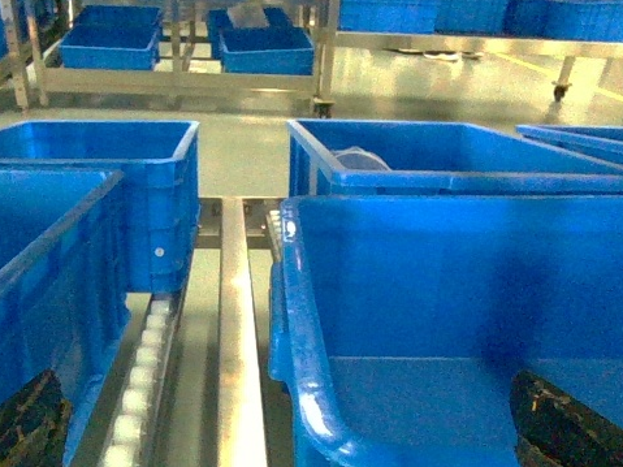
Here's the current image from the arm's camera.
Question: How far should the hand move laterally to line up with the blue box near (x=418, y=302)?
Answer: right 156 mm

Question: Along the approach direction, how far must the gripper still advance to reach the blue box near (x=418, y=302)?
Answer: about 328 mm

